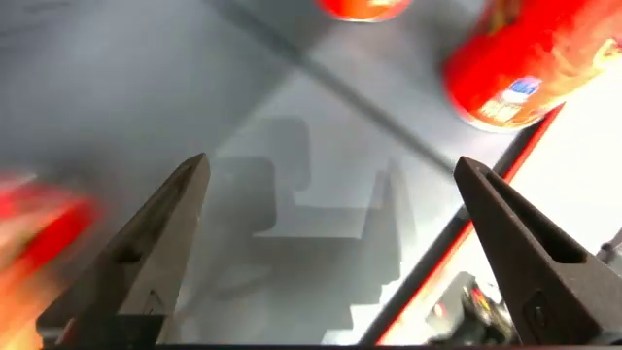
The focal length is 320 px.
How far off is the spot at column 266, row 81 from whoever took this picture? Answer: 21.0 cm
How far off is the spot at column 380, row 73 from whoever took this picture? Answer: 20.8 cm
How far off is the spot at column 32, row 91 from whoever took this picture? Answer: 21.4 cm
How far off is the spot at column 474, row 162 from whoever took this picture? Answer: 12.5 cm
How far off is the spot at column 150, row 124 from whoever took this picture? Answer: 20.5 cm
How far off is the spot at column 450, row 273 from whoever took this picture? Answer: 18.3 cm
Give me the depth of the spot at column 224, row 206. Answer: 18.8 cm
